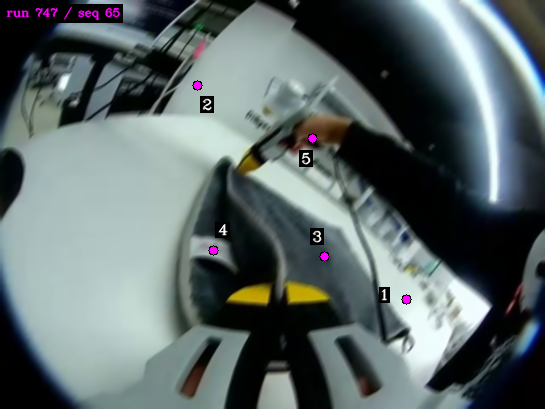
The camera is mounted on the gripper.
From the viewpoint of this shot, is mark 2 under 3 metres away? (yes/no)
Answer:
Yes
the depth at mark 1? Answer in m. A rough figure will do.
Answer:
0.44 metres
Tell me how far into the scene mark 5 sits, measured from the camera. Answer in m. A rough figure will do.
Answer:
0.31 metres
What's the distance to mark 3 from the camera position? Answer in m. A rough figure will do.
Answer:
0.27 metres
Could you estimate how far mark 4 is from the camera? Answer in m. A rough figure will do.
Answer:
0.13 metres
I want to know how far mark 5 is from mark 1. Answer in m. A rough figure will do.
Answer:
0.60 metres
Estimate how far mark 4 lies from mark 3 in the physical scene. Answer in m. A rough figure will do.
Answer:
0.19 metres
